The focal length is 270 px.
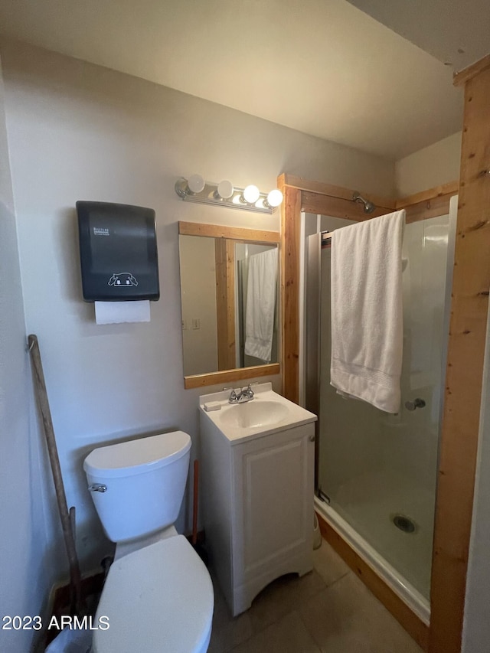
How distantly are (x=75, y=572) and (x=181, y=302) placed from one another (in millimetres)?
1326

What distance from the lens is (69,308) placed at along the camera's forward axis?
1230 millimetres

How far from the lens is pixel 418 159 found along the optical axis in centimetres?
204

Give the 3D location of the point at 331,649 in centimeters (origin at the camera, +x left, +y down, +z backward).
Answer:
(-36, 136, -113)

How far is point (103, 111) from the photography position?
123 cm

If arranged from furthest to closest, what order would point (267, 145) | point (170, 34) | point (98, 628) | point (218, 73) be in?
point (267, 145) > point (218, 73) > point (170, 34) > point (98, 628)

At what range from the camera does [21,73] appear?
109cm

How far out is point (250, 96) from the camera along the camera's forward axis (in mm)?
1428

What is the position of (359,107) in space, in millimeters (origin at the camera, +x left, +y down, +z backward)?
(-653, -1250, -1529)

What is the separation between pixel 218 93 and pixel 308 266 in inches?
42.2

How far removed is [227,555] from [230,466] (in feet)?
1.55

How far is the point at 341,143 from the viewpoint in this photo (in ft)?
6.21

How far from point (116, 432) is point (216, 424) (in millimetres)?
514

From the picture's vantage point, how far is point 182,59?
47.1 inches

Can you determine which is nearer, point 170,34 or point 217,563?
point 170,34

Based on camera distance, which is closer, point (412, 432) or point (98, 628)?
point (98, 628)

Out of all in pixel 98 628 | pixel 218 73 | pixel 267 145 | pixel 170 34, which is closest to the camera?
pixel 98 628

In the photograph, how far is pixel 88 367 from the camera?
4.22ft

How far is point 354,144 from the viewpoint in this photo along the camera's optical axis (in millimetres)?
1906

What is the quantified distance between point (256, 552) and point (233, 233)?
166cm

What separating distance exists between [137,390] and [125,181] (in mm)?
1040

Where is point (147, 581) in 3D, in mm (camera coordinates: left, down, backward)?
(352, 920, -966)
